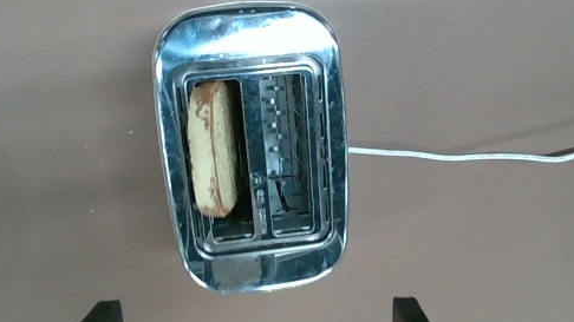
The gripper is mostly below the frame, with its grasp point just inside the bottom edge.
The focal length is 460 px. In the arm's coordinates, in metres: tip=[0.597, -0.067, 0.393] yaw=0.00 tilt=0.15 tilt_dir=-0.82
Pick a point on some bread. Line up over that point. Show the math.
Bread: pixel (210, 130)
Spot straight below the gripper: (244, 150)
Gap right in the picture ≈ -0.025 m
Gap up in the picture ≈ 0.025 m
Picture right, in the arm's axes = (cos(yaw), sin(yaw)) = (cos(0.00), sin(0.00)) = (1.000, 0.000)
Picture up, in the arm's axes = (-sin(yaw), cos(yaw)) = (0.000, 1.000)
Move = gap right × picture right + gap up × picture up = -0.025 × (1.000, 0.000) + 0.025 × (0.000, 1.000) = (-0.025, 0.025) m
Goal = tip + move = (0.597, -0.067) + (-0.025, 0.025) = (0.572, -0.042) m
Length of the move = √((-0.025)² + 0.025²) = 0.035 m
Lined up before the move (within 0.02 m)? 0.035 ≥ 0.02, so no
